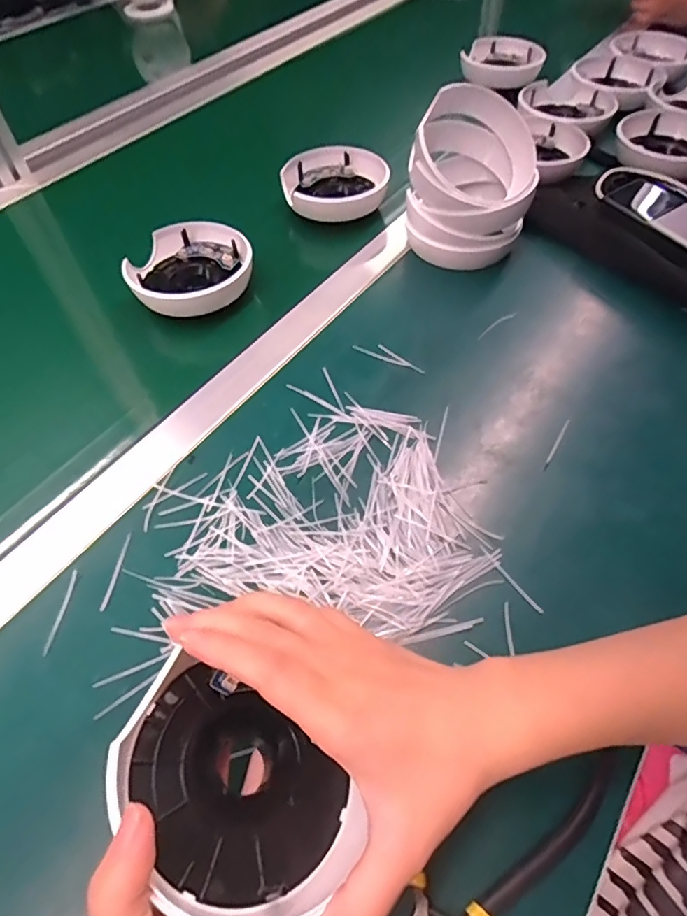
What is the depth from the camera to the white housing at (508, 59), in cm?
76.5
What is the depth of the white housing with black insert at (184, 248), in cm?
50.5
